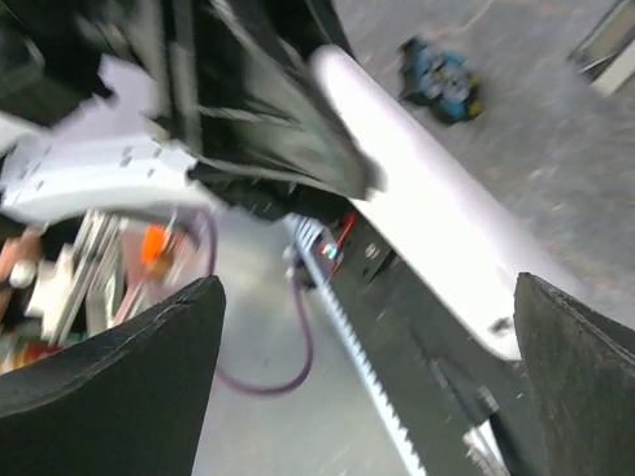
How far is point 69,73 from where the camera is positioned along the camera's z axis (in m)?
0.32

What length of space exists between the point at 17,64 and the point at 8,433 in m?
0.30

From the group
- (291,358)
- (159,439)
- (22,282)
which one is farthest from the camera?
(22,282)

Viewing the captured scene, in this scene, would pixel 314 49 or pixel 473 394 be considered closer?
pixel 314 49

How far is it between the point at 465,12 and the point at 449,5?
23 millimetres

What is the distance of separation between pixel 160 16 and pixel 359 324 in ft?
1.04

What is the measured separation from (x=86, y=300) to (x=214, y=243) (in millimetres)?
627

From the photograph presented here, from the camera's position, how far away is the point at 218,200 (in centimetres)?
46.4

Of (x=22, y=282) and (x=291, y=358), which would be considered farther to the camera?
(x=22, y=282)

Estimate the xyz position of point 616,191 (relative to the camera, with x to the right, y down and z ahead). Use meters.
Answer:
(0.177, -0.028, 0.315)

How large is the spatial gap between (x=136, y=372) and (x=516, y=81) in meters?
0.37

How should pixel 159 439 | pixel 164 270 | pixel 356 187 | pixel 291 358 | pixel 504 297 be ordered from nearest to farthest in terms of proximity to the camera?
pixel 159 439 < pixel 504 297 < pixel 356 187 < pixel 291 358 < pixel 164 270

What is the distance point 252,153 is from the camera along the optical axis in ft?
0.80

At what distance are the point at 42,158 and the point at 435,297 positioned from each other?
359mm

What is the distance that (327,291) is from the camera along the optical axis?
53.1 centimetres

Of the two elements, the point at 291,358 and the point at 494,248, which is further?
the point at 291,358

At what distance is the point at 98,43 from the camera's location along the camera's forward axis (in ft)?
0.97

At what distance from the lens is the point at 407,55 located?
0.40 m

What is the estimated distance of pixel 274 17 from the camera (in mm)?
239

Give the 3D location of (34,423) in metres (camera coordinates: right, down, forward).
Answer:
(-0.034, 0.022, 0.071)

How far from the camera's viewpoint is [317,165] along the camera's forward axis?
22.2 cm

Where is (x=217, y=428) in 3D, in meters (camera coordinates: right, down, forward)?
(-0.111, 0.216, 0.654)

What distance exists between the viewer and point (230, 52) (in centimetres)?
23.0
